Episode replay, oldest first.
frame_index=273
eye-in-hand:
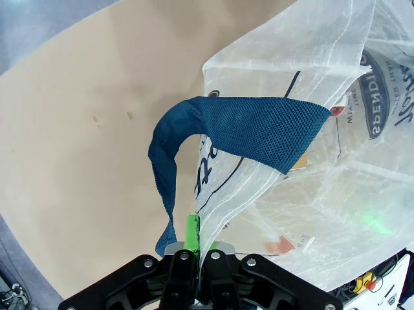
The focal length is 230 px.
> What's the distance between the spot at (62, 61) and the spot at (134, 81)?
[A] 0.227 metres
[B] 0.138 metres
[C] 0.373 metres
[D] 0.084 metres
[B]
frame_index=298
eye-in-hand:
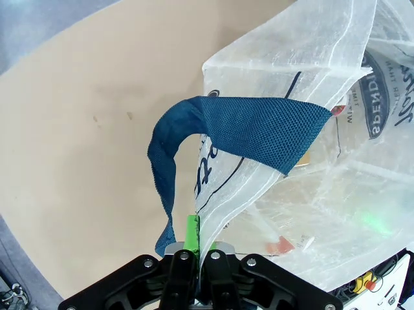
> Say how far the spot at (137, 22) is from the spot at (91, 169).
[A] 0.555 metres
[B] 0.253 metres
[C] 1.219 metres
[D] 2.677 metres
[B]
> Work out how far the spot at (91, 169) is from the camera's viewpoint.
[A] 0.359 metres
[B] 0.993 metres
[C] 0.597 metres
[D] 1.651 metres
[A]
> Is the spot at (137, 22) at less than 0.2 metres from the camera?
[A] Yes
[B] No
[B]
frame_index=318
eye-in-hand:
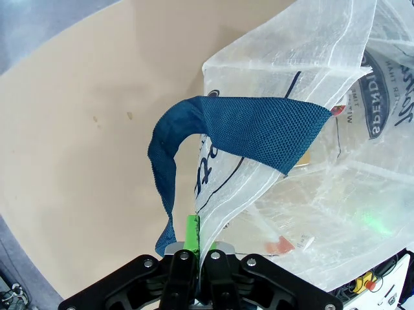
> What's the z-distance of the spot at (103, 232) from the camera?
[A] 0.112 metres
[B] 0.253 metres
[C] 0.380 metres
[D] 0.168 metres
[C]
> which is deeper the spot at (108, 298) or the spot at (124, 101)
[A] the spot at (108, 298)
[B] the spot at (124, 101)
[B]
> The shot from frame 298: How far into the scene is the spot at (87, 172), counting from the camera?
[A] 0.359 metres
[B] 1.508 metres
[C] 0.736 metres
[A]
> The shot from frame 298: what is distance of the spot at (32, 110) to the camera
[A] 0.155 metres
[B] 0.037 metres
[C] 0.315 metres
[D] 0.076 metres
[C]
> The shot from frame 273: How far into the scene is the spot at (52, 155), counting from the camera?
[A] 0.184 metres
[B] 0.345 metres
[B]
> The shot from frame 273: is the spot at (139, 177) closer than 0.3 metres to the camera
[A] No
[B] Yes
[A]
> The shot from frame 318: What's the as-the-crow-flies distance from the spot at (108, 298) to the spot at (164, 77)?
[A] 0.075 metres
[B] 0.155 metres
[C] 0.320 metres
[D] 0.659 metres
[C]
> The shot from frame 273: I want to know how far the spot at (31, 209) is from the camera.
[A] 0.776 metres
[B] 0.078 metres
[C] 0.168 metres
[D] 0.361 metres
[D]
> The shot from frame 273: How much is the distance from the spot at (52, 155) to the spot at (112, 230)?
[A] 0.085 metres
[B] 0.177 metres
[B]
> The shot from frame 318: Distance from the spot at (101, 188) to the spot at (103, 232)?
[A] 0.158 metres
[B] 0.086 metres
[B]
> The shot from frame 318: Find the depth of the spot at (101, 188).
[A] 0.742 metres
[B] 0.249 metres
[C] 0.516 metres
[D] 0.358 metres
[D]
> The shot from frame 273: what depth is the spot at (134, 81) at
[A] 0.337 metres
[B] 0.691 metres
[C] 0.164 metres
[A]
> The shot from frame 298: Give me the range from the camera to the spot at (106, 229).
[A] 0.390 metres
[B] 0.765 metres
[A]
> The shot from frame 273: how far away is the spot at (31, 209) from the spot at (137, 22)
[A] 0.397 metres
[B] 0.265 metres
[A]
